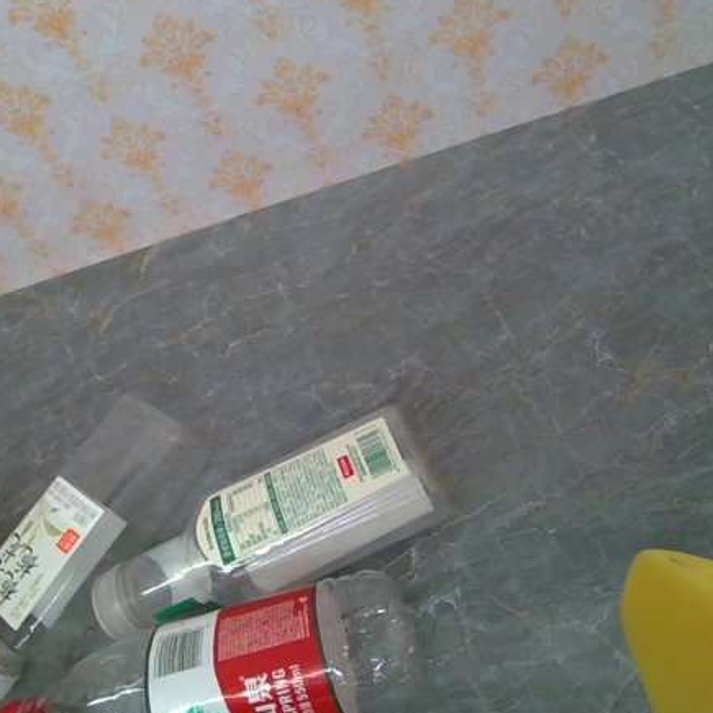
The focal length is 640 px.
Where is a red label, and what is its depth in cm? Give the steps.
Pixel: (272, 679)
Endpoints: (220, 684), (322, 658)
Size in pixels = sqrt((322 - 220)**2 + (684 - 658)**2) = 105 px
Physical size ~ 5.0 cm
Distance from the camera = focal length * physical size / size in pixels = 640 * 5.0 / 105 = 30.5 cm
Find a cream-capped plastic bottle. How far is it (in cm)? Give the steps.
Pixel: (353, 492)
Endpoints: (96, 615), (425, 458)
Size in pixels = sqrt((425 - 96)**2 + (615 - 458)**2) = 365 px
Physical size ~ 20.4 cm
Distance from the camera = focal length * physical size / size in pixels = 640 * 20.4 / 365 = 35.8 cm
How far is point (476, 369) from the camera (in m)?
0.420
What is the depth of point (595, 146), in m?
0.502
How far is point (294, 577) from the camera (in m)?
0.342
